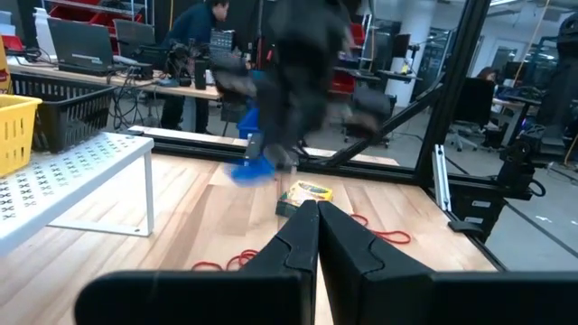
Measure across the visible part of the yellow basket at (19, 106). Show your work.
Real size ≈ 5.8 cm
Edges: (21, 97), (21, 167)
Size in the image = 167 − 97 = 70 px
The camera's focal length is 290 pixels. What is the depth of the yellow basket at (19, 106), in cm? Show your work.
Depth = focal length × real size ÷ size in the image = 290 × 5.8 ÷ 70 = 24.0 cm
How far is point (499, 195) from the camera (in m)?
0.698
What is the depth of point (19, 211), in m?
0.194
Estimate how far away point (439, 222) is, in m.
0.541
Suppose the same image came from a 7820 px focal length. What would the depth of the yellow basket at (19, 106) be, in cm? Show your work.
Depth = focal length × real size ÷ size in the image = 7820 × 5.8 ÷ 70 = 647.9 cm
